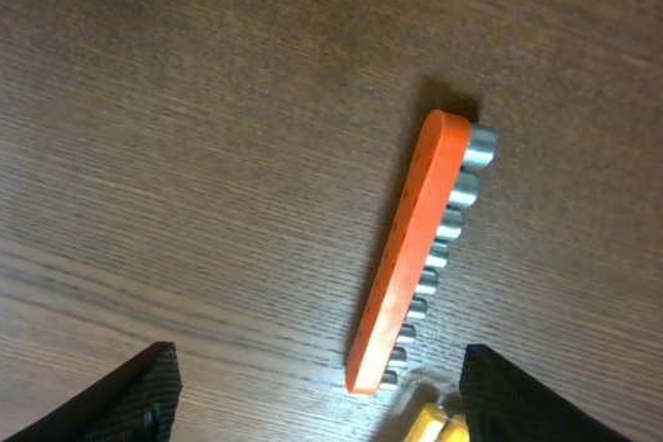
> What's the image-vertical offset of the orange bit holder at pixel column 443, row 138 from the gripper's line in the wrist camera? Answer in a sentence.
Seen from the wrist camera, the orange bit holder sits off the gripper axis vertically, at 3.6 centimeters up.
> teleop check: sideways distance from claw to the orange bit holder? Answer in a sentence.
The sideways correction needed to align the end effector with the orange bit holder is 4.3 centimeters right.
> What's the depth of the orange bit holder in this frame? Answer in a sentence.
The orange bit holder has a depth from the camera of 13.8 centimeters.
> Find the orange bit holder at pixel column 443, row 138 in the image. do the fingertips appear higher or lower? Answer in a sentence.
In the image, the fingertips appear lower than the orange bit holder at pixel column 443, row 138.
